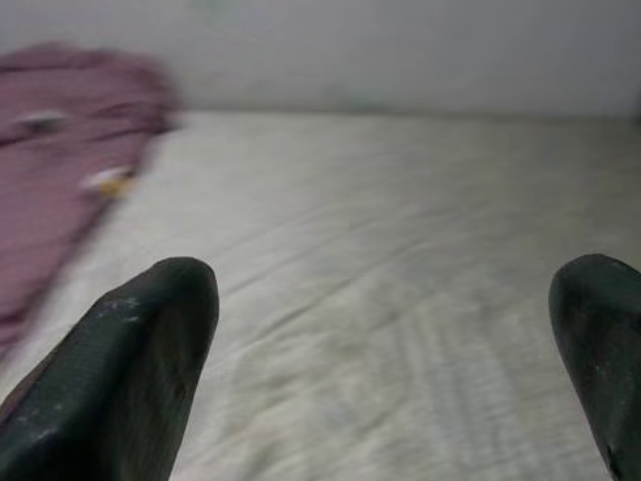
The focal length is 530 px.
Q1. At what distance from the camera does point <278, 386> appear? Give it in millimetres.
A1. Roughly 577 mm

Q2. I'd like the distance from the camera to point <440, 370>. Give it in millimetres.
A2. Roughly 596 mm

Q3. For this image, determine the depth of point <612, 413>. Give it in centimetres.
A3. Roughly 8 cm

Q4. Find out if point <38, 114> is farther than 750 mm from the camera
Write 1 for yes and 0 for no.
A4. 1

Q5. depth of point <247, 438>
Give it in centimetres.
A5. Roughly 52 cm

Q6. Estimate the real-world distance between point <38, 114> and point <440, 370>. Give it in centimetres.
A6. Roughly 93 cm

